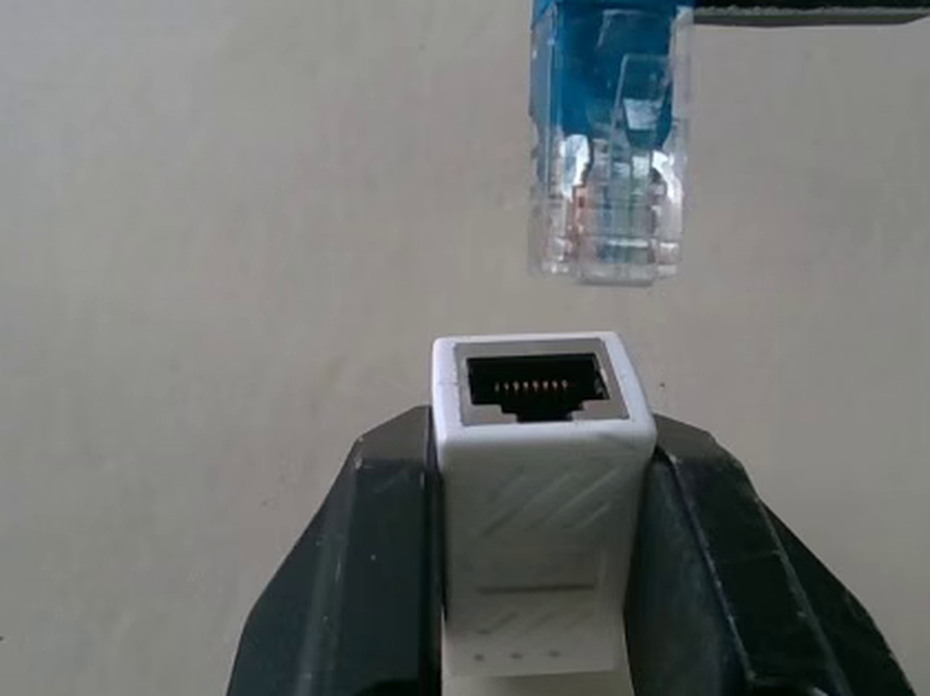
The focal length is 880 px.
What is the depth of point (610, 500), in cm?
8.3
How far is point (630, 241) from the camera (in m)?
0.068
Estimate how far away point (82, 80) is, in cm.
13.9
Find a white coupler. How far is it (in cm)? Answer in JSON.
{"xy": [542, 500], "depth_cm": 8.3}
